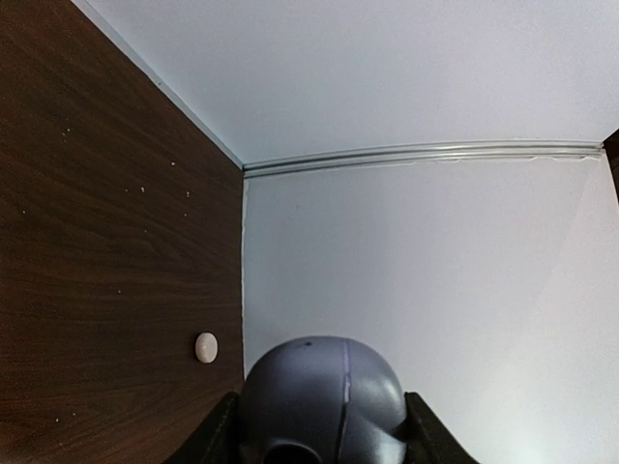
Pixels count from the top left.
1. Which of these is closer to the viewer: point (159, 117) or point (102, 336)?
Point (102, 336) is closest.
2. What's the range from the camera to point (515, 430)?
I'd say 55.5 cm.
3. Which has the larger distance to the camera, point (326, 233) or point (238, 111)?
Point (326, 233), I'd say.
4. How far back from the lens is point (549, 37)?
I'd say 34.3 cm.
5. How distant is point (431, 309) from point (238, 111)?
My estimate is 55.2 cm.
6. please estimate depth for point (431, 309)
Close to 65.2 cm.
